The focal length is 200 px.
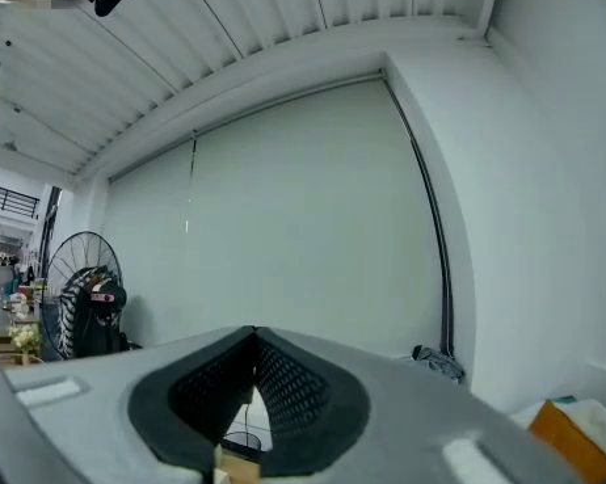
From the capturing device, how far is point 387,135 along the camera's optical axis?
1179 mm

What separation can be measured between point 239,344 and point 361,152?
4.360 ft

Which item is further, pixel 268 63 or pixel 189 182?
pixel 189 182

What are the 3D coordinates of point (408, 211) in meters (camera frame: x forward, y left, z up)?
(1.112, -0.609, 0.165)

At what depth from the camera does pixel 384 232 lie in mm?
1123

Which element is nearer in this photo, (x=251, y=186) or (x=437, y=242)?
(x=437, y=242)

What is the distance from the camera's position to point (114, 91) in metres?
1.030

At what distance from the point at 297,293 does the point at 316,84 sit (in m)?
1.514

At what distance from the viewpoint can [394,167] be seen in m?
1.152

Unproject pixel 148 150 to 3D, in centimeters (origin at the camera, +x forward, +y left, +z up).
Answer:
(162.6, 164.2, 101.3)

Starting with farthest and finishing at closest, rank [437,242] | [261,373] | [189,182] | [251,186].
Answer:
[189,182], [251,186], [437,242], [261,373]

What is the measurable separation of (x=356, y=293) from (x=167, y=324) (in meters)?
1.441

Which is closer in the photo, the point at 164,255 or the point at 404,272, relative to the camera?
the point at 404,272

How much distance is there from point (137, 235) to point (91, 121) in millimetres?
1496

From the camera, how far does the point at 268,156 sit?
132.8 cm

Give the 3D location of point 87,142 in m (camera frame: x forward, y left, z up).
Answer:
(1.419, 2.660, 1.273)

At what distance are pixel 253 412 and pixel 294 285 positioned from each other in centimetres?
77.3

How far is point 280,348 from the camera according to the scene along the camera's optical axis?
8.3 centimetres

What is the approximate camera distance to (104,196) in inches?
71.94

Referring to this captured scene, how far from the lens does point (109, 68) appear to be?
80.3cm

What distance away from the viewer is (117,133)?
1.523 m

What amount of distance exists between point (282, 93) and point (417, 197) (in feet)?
4.067

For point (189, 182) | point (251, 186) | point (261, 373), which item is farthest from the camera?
point (189, 182)
